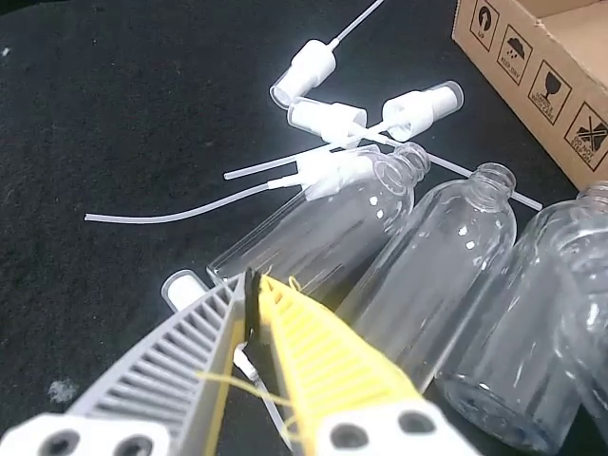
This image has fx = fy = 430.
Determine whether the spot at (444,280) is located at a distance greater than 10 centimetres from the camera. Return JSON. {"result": true}
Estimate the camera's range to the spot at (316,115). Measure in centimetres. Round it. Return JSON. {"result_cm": 25}
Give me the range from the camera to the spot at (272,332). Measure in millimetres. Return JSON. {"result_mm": 113}
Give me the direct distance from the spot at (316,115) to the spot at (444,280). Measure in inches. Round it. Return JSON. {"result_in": 5}
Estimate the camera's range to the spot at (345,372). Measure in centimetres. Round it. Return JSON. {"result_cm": 9}
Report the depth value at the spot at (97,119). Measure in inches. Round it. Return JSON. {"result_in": 12}
